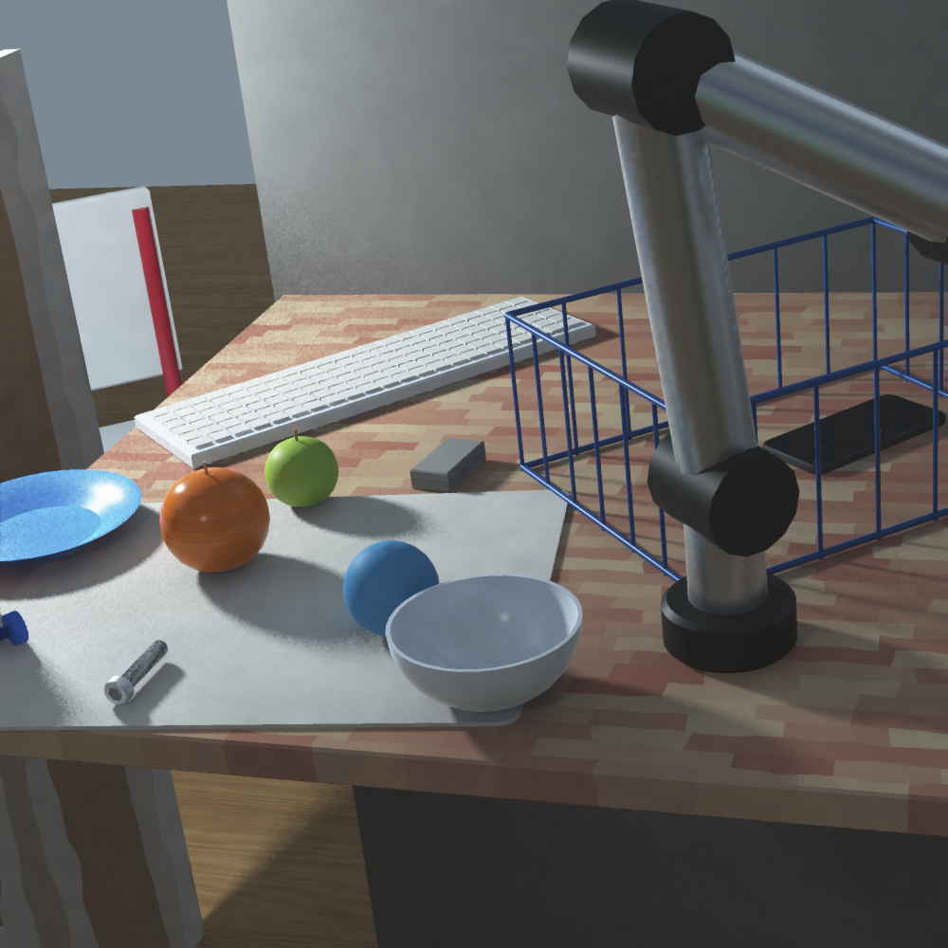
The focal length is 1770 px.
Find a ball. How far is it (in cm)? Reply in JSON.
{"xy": [385, 581], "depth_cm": 118.7}
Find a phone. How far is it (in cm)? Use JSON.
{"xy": [853, 433], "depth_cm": 144.3}
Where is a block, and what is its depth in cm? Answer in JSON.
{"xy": [447, 464], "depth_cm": 144.8}
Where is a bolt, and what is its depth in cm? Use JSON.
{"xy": [135, 674], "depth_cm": 119.1}
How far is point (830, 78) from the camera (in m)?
1.69
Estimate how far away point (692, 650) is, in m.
1.14
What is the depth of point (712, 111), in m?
0.99
